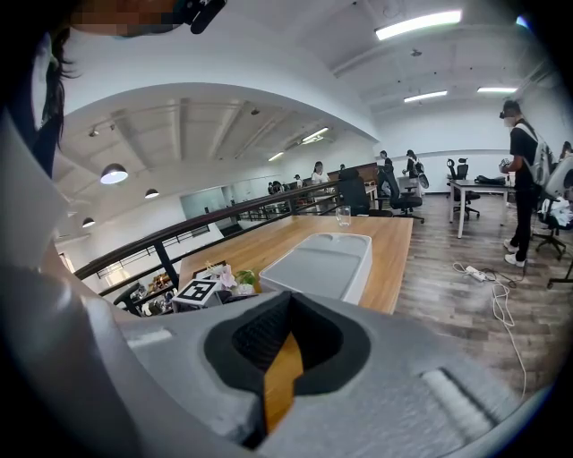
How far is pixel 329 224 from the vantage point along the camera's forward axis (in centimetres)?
83.9

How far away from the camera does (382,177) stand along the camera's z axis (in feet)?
7.913

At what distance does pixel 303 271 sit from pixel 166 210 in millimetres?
6540

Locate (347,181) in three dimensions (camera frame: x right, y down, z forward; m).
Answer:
(0.945, -0.713, 2.014)

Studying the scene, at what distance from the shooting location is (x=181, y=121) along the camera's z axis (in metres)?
2.509

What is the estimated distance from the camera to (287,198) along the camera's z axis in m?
1.482

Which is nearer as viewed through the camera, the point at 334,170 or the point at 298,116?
the point at 298,116

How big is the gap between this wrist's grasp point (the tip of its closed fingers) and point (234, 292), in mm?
236

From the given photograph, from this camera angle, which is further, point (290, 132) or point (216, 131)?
point (290, 132)

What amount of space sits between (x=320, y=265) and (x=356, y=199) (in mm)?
1995

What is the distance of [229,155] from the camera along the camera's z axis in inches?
214.14

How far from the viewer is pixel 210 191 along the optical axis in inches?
212.42

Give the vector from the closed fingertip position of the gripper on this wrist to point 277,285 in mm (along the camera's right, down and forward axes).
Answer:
(-17, 66, 146)

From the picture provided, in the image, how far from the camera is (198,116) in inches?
104.63

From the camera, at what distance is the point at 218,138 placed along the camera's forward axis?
12.946 ft

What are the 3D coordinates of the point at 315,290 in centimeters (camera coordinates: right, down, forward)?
(4.5, 11.1, 21.5)

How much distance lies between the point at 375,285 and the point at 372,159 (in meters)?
6.013

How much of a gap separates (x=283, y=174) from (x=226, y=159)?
107.14 inches

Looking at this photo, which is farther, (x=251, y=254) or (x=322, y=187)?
(x=322, y=187)

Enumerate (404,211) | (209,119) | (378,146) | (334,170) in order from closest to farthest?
(404,211), (209,119), (378,146), (334,170)

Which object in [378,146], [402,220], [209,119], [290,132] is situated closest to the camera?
[402,220]

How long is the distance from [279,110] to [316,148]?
2864 millimetres

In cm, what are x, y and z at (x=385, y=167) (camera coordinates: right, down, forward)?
(198.7, -119.1, 231.4)

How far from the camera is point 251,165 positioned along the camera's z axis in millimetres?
5762

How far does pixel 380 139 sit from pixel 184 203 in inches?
319.31

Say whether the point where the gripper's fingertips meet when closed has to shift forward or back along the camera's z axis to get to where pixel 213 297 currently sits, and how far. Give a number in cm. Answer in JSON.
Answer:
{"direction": "forward", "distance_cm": 6.5}

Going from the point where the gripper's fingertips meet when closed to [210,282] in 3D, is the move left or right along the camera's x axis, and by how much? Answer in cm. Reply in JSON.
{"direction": "left", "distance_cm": 12.6}
